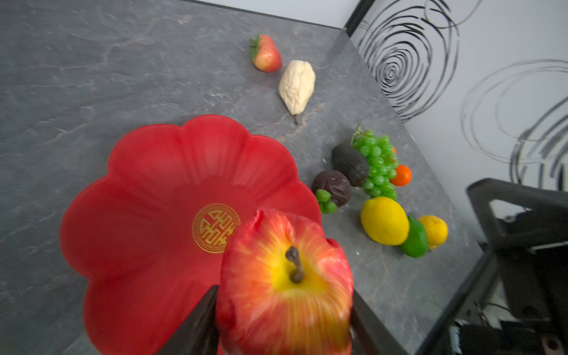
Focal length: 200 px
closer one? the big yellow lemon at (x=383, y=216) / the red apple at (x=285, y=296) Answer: the red apple
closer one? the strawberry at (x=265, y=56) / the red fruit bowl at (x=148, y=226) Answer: the red fruit bowl
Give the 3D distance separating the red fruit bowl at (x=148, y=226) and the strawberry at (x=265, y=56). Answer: 33.1 centimeters
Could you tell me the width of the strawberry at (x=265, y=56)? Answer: 5.3 centimeters
